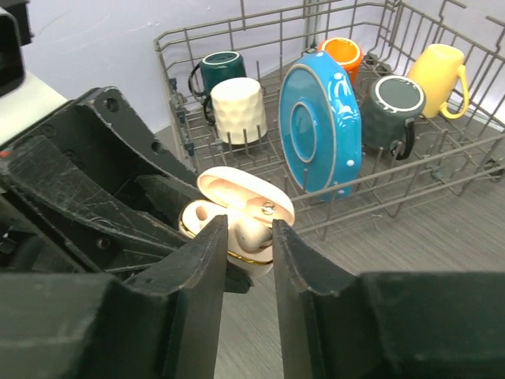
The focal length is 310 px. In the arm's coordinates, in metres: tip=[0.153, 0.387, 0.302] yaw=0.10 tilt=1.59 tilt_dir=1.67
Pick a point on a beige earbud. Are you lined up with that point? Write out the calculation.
Beige earbud: pixel (253, 236)
Spot straight below the gripper: (248, 226)
Offset right in the picture ≈ 0.002 m
Offset up in the picture ≈ -0.005 m
Picture right, in the arm's axes = (cos(yaw), sin(yaw)) = (cos(0.10), sin(0.10)) = (0.995, 0.100)
Picture up, in the arm's axes = (-sin(yaw), cos(yaw)) = (-0.100, 0.995)
Move = offset right × picture right + offset up × picture up = 0.002 × (0.995, 0.100) + (-0.005) × (-0.100, 0.995) = (0.002, -0.005) m
Target = tip + move = (0.153, 0.387) + (0.002, -0.005) = (0.155, 0.382) m
Length of the move = √(0.002² + (-0.005)²) = 0.005 m
Lined up (within 0.02 m)? 0.005 < 0.02, so yes
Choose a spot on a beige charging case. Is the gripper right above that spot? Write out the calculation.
Beige charging case: pixel (237, 193)
Spot straight below the gripper: (248, 226)
Offset right in the picture ≈ -0.005 m
Offset up in the picture ≈ 0.017 m
Picture right, in the arm's axes = (cos(yaw), sin(yaw)) = (cos(0.10), sin(0.10)) = (0.995, 0.100)
Picture up, in the arm's axes = (-sin(yaw), cos(yaw)) = (-0.100, 0.995)
Move = offset right × picture right + offset up × picture up = -0.005 × (0.995, 0.100) + 0.017 × (-0.100, 0.995) = (-0.007, 0.016) m
Target = tip + move = (0.153, 0.387) + (-0.007, 0.016) = (0.146, 0.403) m
Length of the move = √((-0.007)² + 0.016²) = 0.017 m
Lined up (within 0.02 m)? 0.017 < 0.02, so yes
